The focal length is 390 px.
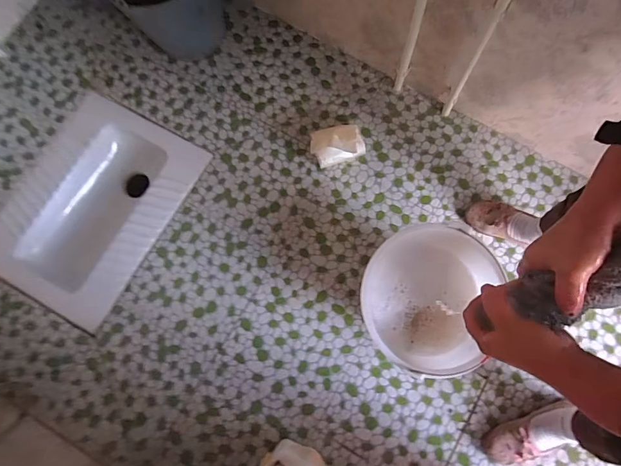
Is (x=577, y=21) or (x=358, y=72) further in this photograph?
(x=358, y=72)

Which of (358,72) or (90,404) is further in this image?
(358,72)

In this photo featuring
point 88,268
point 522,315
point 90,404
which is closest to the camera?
point 522,315

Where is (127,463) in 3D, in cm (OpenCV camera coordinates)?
(-41.8, 53.2, 93.7)

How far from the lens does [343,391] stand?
927 mm

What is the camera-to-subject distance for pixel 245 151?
3.600ft

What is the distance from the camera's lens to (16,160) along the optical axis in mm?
1127

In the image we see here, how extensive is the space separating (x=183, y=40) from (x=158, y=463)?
107.4 cm

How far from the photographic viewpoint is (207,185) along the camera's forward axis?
3.564ft

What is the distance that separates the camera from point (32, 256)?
1083mm

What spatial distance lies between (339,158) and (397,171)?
6.49 inches

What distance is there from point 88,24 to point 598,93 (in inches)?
53.20

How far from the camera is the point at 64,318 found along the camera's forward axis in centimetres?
104.3

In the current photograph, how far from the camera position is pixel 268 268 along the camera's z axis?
3.327 feet

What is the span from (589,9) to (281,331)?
90.4 cm

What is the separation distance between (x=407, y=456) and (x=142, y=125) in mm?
1103

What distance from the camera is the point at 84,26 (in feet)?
3.900

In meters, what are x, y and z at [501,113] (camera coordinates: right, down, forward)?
(0.506, -0.314, 0.979)

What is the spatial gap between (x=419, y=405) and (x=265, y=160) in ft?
2.436

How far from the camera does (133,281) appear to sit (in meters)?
1.043

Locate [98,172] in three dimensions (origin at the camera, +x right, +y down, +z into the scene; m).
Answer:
(-0.587, -0.170, 1.140)

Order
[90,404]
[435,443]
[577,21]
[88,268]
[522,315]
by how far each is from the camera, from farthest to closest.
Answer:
[88,268]
[90,404]
[435,443]
[577,21]
[522,315]

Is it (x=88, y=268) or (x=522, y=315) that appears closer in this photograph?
(x=522, y=315)
